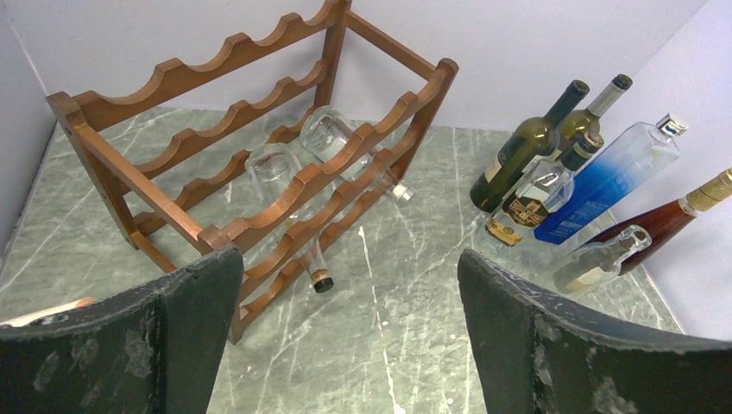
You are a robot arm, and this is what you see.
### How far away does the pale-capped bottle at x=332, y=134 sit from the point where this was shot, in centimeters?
71 cm

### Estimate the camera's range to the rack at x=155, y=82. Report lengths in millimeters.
400 mm

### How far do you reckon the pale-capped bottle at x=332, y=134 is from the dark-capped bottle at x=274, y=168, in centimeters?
15 cm

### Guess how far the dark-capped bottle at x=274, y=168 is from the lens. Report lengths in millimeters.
615 mm

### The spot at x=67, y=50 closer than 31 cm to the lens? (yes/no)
No

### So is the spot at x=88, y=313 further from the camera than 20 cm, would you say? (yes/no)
No

